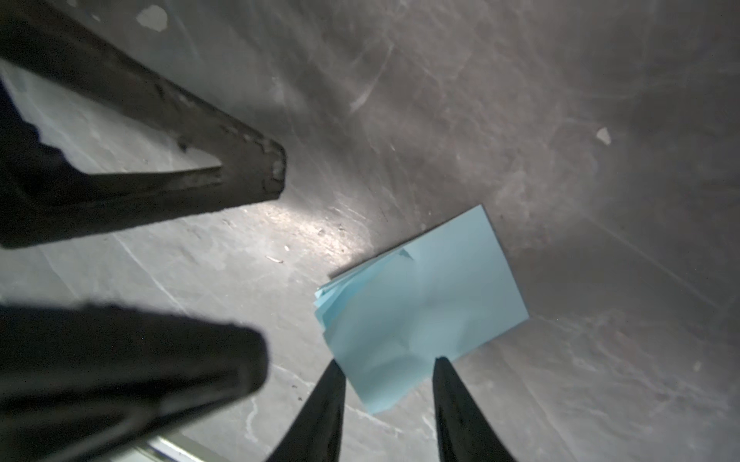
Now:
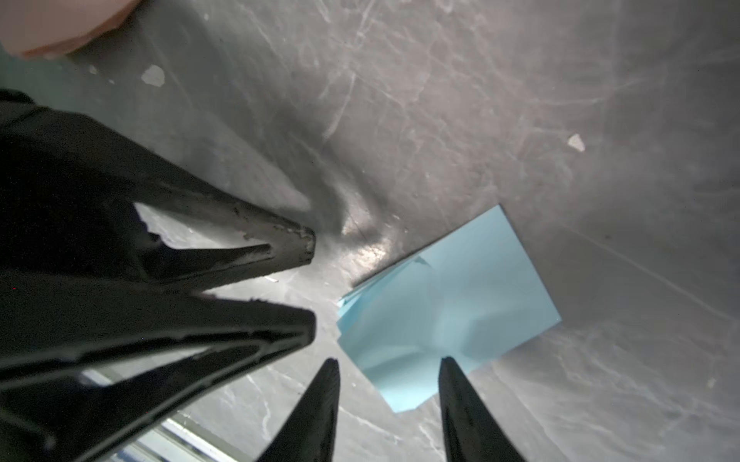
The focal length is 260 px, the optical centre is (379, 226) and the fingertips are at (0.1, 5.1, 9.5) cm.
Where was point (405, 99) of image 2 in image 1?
[443, 76]
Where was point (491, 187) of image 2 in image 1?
[521, 173]
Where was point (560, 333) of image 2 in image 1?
[568, 320]
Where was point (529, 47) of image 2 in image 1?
[570, 39]
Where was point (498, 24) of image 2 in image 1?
[543, 12]
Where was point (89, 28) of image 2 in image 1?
out of view
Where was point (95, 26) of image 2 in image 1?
out of view
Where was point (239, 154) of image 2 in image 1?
[251, 117]
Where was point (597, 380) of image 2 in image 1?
[600, 365]
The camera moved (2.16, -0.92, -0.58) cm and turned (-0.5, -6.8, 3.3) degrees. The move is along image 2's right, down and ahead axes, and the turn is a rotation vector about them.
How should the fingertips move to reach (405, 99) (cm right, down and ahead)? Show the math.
In image 1: (443, 76)
Lens distortion: small
With the camera's turn undone = (443, 76) rotated by (0.5, 6.8, -3.3) degrees = (468, 63)
Parallax in x = 468 - 405 = 63 px
Pixels from centre = 468 - 379 = 89 px
Depth = (focal length × move right - pixels from centre × move ahead) / parallax = (260 × 2.16 - 89 × (-0.58)) / 63 = (561.6 - (-51.62)) / 63 = 613.22 / 63 = 9.7 cm
Right of the camera ≈ 1.0 cm
Down from the camera ≈ -4.5 cm
From the fingertips = (right, down, depth) - fingertips = (1.0, -4.5, 9.7) - (0.1, 5.1, 9.5) = (0.9, -9.6, 0.2) cm
Between the fingers? no
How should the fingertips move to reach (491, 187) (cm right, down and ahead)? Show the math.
In image 1: (521, 173)
Lens distortion: small
With the camera's turn undone = (521, 173) rotated by (0.5, 6.8, -3.3) degrees = (561, 157)
Parallax in x = 561 - 491 = 70 px
Pixels from centre = 561 - 379 = 182 px
Depth = (focal length × move right - pixels from centre × move ahead) / parallax = (260 × 2.16 - 182 × (-0.58)) / 70 = (561.6 - (-105.56)) / 70 = 667.16 / 70 = 9.5 cm
Right of the camera = (x - centre x) × depth / focal length = (491 - 379) × 9.5 / 260 = 4.1 cm
Down from the camera = (y - centre y) × depth / focal length = (187 - 226) × 9.5 / 260 = -1.4 cm
From the fingertips = (right, down, depth) - fingertips = (4.1, -1.4, 9.5) - (0.1, 5.1, 9.5) = (4.0, -6.5, 0.0) cm
Between the fingers? no
